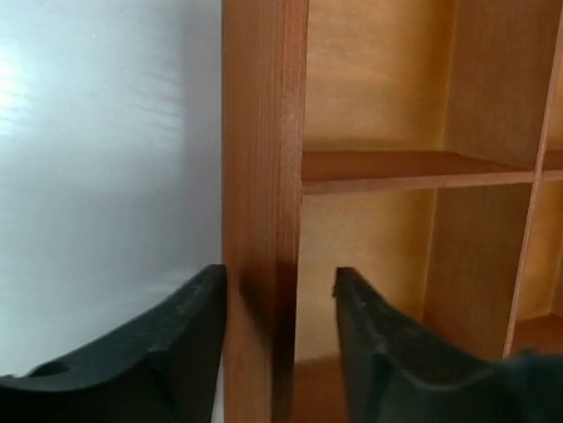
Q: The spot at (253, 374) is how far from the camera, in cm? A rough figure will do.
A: 14 cm.
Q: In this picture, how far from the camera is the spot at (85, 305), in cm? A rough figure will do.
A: 11 cm.
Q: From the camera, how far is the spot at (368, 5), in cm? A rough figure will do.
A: 16 cm.
